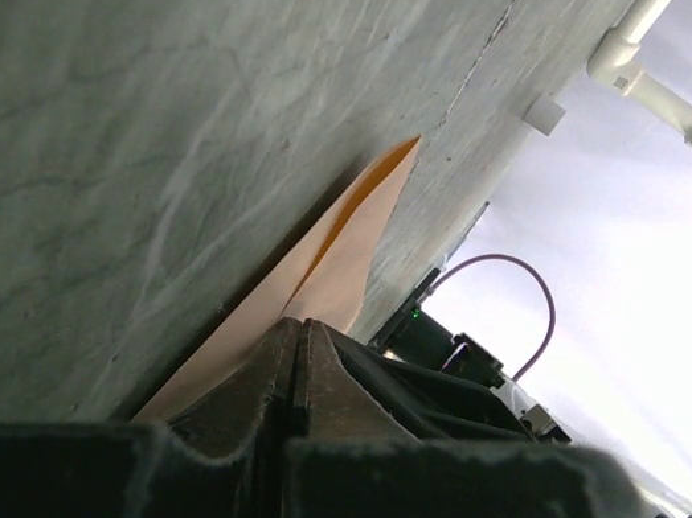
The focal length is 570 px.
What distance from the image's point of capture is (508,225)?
889 mm

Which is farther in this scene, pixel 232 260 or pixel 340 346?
pixel 340 346

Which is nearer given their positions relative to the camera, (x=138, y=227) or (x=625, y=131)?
(x=138, y=227)

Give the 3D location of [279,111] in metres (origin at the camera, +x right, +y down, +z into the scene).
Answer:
(-0.008, -0.018, 0.068)

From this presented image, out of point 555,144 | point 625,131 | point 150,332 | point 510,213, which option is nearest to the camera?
point 150,332

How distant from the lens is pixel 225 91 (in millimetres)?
55

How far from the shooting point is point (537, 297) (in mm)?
915

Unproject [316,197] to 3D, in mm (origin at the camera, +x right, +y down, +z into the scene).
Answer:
(-5, -11, 105)

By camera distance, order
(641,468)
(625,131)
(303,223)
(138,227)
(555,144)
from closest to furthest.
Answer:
(138,227) → (303,223) → (625,131) → (555,144) → (641,468)

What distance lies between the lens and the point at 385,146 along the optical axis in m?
0.123

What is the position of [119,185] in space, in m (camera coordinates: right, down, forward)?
(-0.020, -0.007, 0.050)

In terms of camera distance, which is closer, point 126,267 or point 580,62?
point 126,267

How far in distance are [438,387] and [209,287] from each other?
5.19 inches

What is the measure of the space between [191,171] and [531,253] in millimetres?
880

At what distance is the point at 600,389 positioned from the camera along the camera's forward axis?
93.2 cm

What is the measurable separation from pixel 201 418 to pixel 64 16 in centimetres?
6.1

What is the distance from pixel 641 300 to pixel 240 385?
85.6cm

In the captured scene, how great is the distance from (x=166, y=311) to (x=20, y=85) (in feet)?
0.157

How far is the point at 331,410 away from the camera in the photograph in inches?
3.36

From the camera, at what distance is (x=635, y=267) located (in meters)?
0.812

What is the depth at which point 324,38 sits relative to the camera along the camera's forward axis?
0.066m

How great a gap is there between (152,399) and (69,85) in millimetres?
70

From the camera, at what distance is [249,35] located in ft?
0.172
